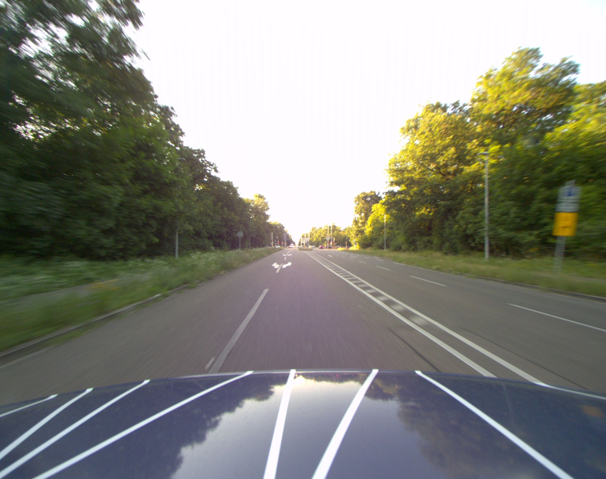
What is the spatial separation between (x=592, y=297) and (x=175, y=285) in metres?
13.8

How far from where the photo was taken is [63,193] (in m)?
10.6

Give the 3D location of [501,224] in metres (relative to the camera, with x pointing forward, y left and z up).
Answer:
(19.19, -15.05, 1.11)

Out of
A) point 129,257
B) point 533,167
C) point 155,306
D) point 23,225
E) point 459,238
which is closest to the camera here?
point 155,306

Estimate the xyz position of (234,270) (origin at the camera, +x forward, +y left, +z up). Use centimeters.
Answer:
(1618, 464, -209)

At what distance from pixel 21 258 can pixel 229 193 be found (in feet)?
111

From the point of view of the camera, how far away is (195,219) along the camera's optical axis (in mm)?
26105

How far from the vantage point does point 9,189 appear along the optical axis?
8.29m

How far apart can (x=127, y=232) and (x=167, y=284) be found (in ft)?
26.3

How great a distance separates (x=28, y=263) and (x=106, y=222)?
10.7ft

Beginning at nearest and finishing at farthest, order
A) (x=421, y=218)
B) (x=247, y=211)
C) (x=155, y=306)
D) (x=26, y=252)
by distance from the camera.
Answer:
(x=155, y=306) < (x=26, y=252) < (x=421, y=218) < (x=247, y=211)

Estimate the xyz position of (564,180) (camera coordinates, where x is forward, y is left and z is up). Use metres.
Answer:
(17.00, -17.29, 3.87)

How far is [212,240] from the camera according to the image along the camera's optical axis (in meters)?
34.5

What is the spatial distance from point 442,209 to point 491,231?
26.6 feet

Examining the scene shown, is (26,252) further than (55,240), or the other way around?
(55,240)

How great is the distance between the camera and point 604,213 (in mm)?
15266

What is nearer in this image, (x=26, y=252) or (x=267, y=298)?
(x=267, y=298)

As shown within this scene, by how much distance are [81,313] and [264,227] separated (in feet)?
239

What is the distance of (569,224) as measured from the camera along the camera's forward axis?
31.5ft

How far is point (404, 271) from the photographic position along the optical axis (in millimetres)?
15836

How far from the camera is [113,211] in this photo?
12667 millimetres

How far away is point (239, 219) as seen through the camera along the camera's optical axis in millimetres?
40675
